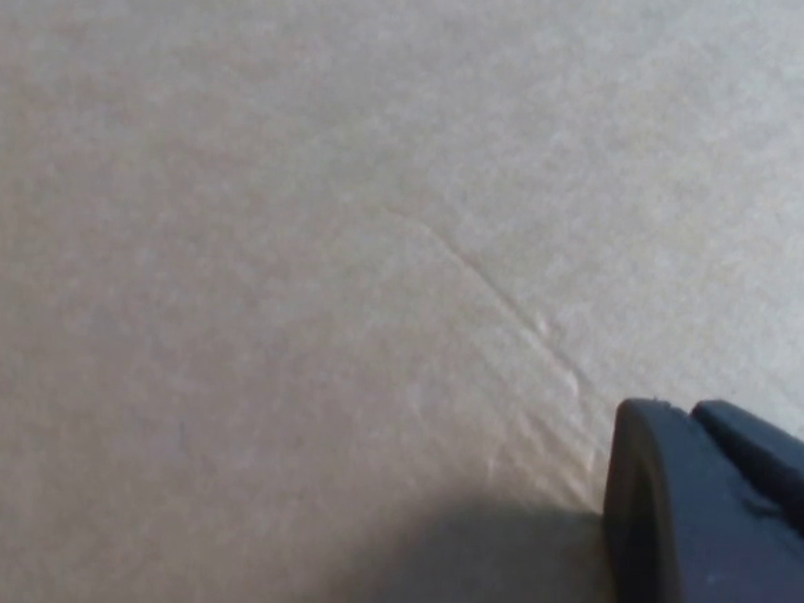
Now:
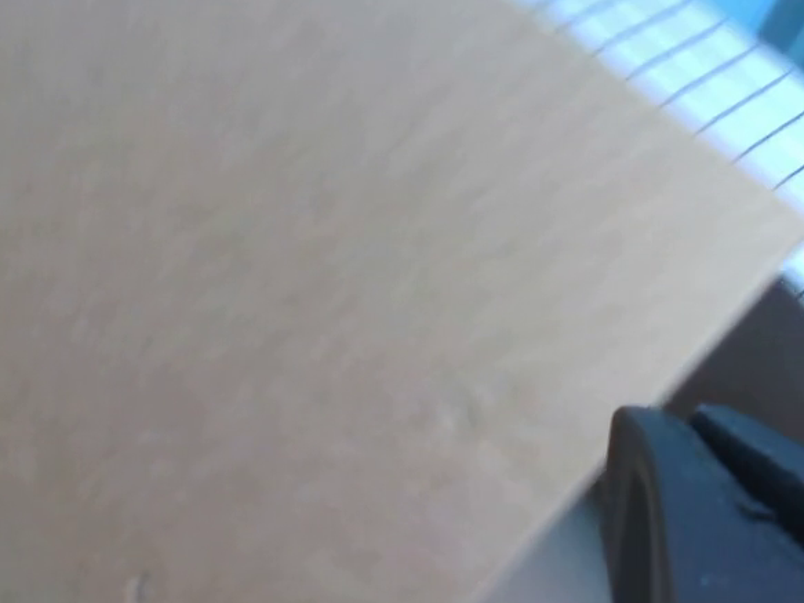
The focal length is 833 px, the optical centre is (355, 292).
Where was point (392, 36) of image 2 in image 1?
out of view
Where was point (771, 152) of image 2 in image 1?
out of view
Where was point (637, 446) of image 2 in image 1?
on the gripper
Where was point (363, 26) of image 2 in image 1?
out of view
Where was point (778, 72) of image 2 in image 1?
out of view
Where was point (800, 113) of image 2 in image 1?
out of view
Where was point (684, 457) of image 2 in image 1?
on the gripper
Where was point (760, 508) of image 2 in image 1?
on the gripper
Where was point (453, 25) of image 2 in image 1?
out of view
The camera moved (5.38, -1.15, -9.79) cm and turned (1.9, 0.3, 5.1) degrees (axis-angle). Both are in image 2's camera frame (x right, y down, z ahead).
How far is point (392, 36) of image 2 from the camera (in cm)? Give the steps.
In image 1: out of view, so can't triangulate
Estimated depth ≈ 30.3 cm
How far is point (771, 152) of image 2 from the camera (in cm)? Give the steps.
In image 1: out of view, so can't triangulate
Estimated depth ≈ 62.7 cm
